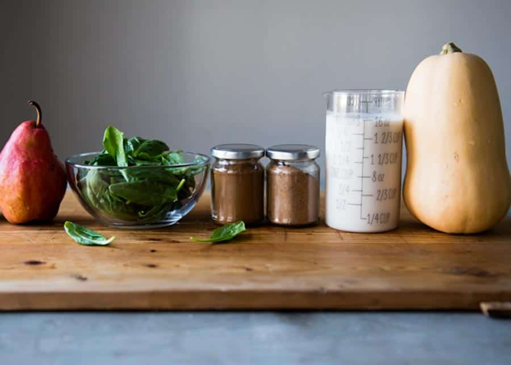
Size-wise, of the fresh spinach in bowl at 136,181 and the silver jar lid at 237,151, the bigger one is the fresh spinach in bowl.
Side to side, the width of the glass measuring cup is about 0.08 m.
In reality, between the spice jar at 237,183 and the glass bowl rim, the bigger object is the glass bowl rim.
